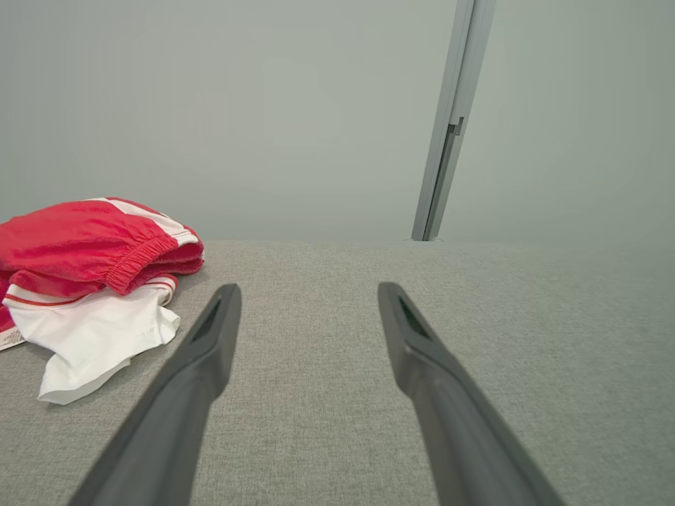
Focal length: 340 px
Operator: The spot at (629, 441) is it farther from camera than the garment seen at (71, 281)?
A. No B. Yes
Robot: A. No
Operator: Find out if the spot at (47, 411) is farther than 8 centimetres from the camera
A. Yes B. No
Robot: A. Yes
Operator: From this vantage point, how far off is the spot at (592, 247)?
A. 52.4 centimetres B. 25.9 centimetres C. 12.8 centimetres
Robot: A. 52.4 centimetres
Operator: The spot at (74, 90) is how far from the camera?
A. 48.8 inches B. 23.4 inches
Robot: B. 23.4 inches
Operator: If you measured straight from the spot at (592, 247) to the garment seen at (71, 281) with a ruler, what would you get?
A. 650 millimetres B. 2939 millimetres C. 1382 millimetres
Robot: A. 650 millimetres
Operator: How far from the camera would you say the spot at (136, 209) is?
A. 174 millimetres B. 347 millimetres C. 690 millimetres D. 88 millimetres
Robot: B. 347 millimetres
